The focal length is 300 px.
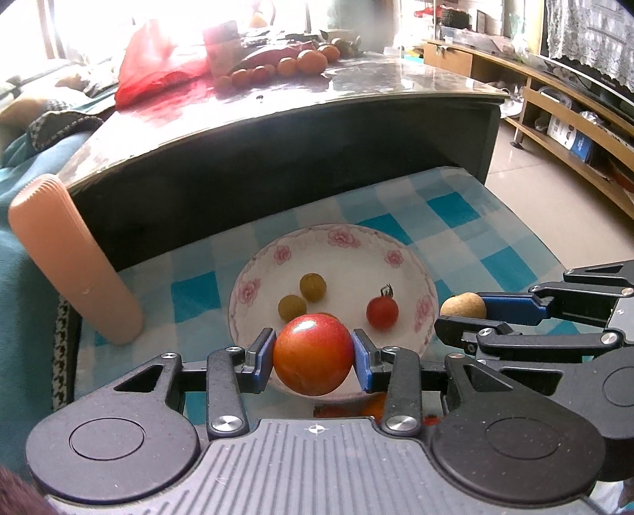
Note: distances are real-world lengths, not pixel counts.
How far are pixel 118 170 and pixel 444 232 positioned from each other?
37.3 cm

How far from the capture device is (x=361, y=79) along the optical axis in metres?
0.348

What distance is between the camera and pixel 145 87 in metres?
0.502

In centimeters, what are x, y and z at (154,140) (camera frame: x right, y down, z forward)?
(-16.9, -13.3, 25.7)

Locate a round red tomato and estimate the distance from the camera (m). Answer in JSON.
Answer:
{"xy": [314, 354], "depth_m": 0.125}

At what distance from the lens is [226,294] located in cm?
30.5

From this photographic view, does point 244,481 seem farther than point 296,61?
No

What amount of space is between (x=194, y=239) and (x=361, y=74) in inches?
13.35

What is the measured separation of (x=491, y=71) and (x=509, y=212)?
1426 millimetres

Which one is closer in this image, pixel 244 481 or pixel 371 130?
pixel 244 481

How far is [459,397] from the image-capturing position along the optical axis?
0.068m

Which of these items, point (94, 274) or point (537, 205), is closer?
point (94, 274)

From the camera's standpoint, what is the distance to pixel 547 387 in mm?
75

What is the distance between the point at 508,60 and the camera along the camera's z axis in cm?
90.0

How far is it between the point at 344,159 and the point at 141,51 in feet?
1.879

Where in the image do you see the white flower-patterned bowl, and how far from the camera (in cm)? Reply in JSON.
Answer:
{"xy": [253, 274], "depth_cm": 28.6}

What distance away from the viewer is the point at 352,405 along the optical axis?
0.218 metres

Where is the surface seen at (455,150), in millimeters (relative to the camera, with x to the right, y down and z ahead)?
(212, -178, 391)

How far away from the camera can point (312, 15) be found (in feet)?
6.152
